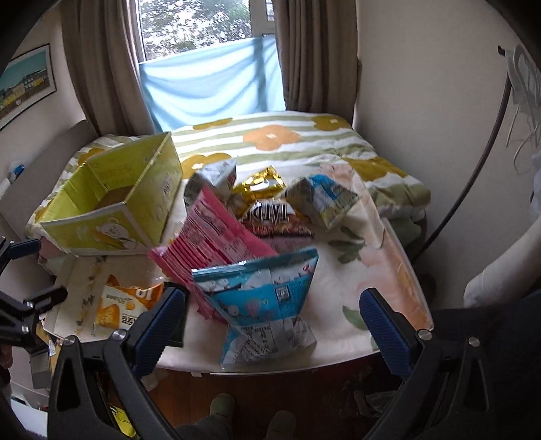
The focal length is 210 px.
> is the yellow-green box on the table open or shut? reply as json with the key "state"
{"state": "open"}
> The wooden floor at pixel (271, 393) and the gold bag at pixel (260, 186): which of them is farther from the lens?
the wooden floor
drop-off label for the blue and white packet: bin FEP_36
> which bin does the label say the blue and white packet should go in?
bin FEP_36
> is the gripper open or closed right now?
it's open
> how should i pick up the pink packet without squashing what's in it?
pinch it lightly by an edge and lift it slowly.
